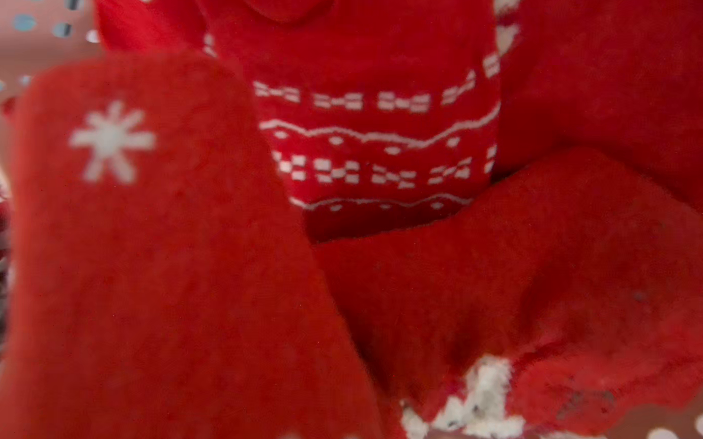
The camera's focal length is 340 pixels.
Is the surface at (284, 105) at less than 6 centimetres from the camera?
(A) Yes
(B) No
(B) No
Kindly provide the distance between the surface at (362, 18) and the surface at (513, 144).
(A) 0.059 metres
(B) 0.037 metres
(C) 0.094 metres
(A) 0.059 metres
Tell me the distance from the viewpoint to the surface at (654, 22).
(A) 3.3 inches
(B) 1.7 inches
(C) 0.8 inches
(A) 3.3 inches
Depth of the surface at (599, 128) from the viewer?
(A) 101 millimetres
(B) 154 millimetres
(A) 101 millimetres
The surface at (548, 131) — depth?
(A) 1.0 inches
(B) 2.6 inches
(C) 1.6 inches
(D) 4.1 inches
(D) 4.1 inches
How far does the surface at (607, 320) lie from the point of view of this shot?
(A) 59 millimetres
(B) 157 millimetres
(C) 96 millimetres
(C) 96 millimetres
